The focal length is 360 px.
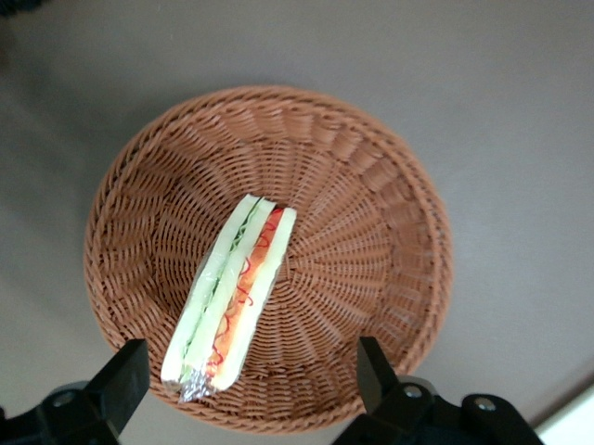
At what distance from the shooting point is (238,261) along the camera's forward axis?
262mm

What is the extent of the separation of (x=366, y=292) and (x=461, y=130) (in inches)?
6.57

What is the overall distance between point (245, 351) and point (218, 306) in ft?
0.12

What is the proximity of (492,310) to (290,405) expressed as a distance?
0.703 ft

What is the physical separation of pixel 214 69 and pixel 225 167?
3.21 inches

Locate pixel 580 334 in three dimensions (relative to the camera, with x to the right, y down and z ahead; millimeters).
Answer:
(278, 106, 355)

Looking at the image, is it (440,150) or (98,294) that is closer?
(98,294)

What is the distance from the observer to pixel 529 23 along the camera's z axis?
0.29m

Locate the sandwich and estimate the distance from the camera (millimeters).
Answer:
(236, 292), 251 millimeters

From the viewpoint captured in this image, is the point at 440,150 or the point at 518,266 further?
the point at 518,266

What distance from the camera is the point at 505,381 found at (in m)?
0.37

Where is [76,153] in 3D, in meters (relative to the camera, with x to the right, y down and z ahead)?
(-0.197, -0.065, 0.316)

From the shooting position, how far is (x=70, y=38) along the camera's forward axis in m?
0.30

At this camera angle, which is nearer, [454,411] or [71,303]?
[454,411]

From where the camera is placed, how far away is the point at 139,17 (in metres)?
0.29

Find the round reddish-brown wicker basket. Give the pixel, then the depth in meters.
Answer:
[363, 175], 0.307 meters

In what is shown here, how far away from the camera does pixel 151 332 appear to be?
1.057 feet

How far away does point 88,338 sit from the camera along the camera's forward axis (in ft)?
1.17

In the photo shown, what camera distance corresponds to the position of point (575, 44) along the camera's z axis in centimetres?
29.8
